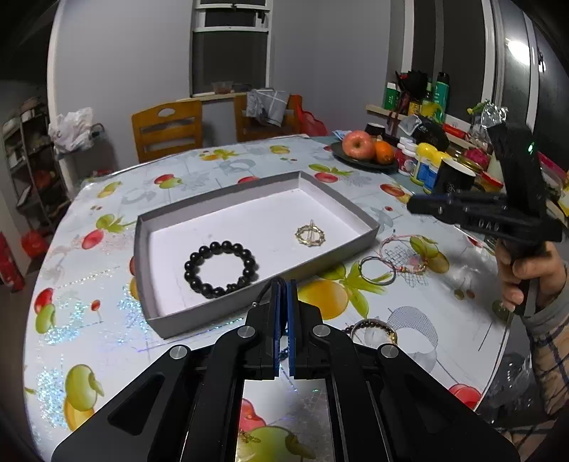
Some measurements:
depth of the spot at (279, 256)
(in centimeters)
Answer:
28 cm
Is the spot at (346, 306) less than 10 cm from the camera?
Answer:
nope
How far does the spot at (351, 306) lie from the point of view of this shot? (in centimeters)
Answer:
22 cm
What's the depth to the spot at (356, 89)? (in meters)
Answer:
1.04 m
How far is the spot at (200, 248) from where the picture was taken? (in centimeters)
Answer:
26 cm
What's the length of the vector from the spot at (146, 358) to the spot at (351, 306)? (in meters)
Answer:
0.22 m
